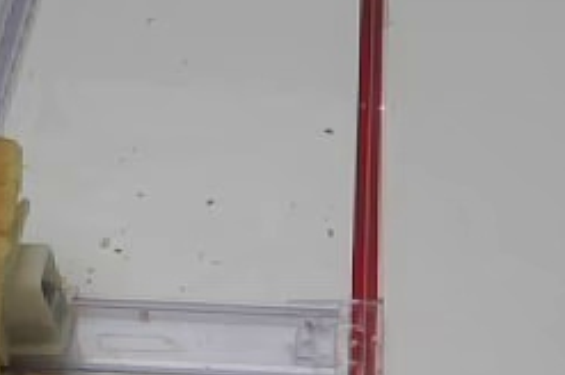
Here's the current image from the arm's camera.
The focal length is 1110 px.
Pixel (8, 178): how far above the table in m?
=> 0.079
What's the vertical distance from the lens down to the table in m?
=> 0.337
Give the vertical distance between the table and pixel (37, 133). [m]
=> 0.000
